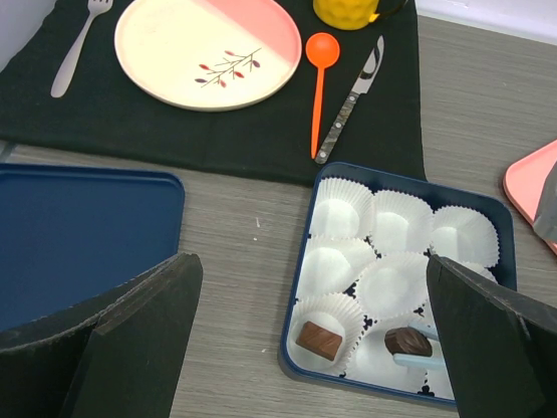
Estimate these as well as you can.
Q1. Of the two objects the brown rectangular chocolate at [319, 341] and the blue box at [438, 195], which is at the greater distance from the gripper's fingertips?
A1. blue box

Q2. How should the brown rectangular chocolate at [319, 341] be displaced, using the camera's left/right, up/down and forward/back directions, so that it sits where the plate at [206, 44] is? In centimeters, please. Count right and up and forward as positive.
A2. (-13.2, +30.0, +13.2)

